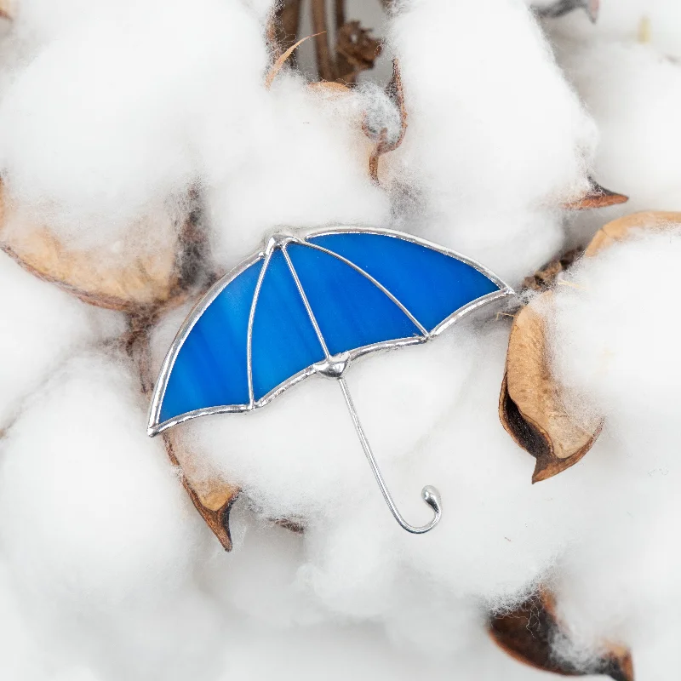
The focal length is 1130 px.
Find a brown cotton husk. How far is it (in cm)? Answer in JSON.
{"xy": [181, 452], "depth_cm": 22.5}
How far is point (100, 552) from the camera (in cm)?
22.4
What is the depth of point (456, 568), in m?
0.23
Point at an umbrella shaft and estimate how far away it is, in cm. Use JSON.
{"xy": [386, 495], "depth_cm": 22.3}
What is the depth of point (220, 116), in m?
0.22
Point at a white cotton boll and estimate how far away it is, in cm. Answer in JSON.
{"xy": [323, 432], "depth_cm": 22.4}
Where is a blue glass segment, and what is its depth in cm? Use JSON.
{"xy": [413, 273], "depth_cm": 22.4}
